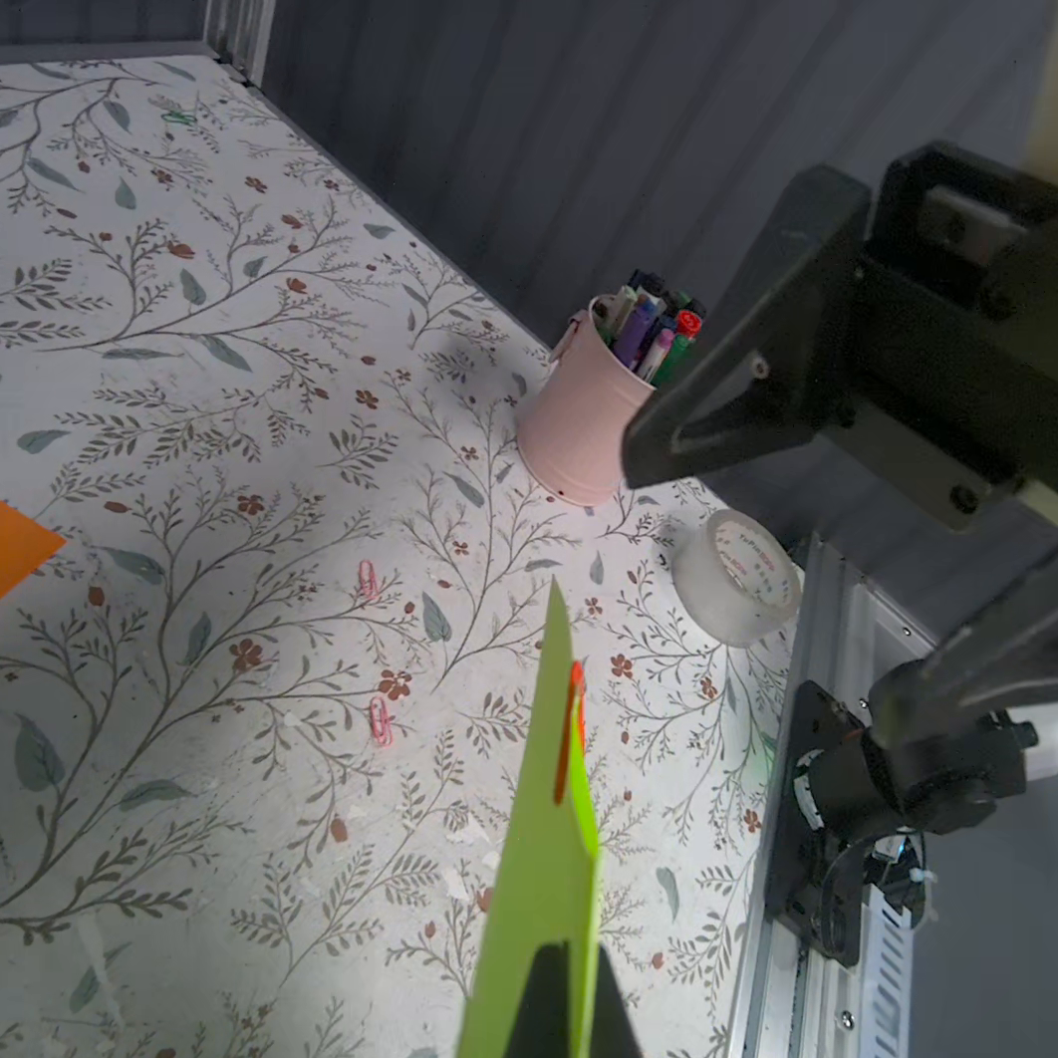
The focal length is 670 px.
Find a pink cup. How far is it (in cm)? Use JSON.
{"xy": [576, 416], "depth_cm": 48.0}
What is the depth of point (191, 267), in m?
0.450
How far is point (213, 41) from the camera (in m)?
0.637
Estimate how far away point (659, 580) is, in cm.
53.4
